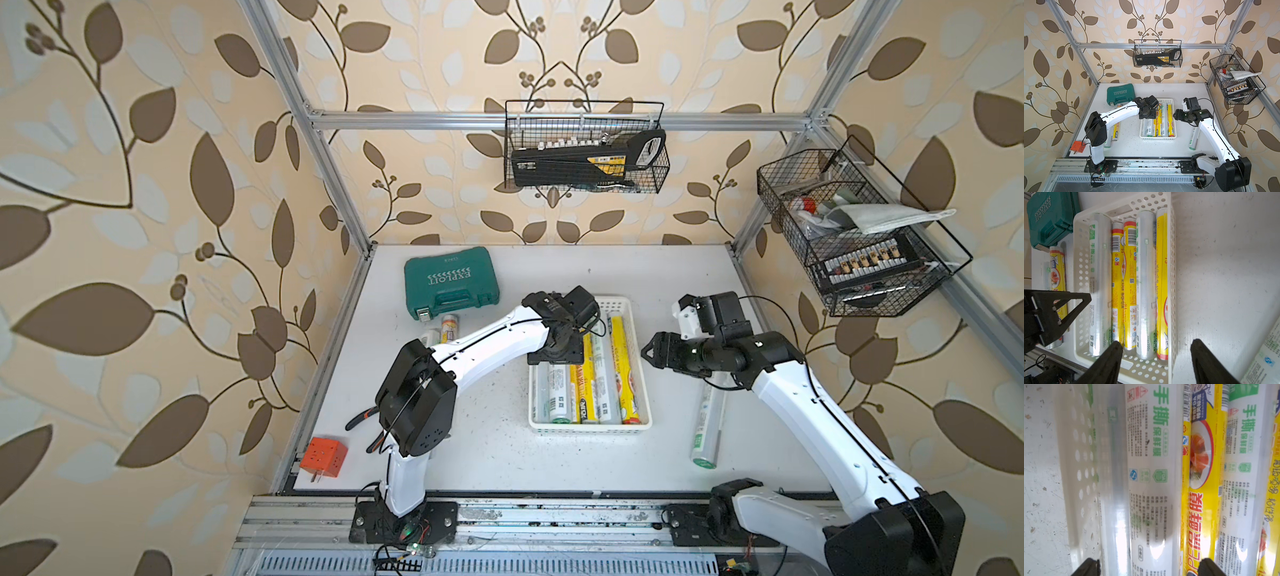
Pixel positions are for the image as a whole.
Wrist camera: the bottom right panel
fingertips to the silver-green roll at column 1150, row 467 along approach axis = 3.8 centimeters.
Cam view up-or-down from the gripper axis for the silver-green roll at column 1150, row 467 = Up.
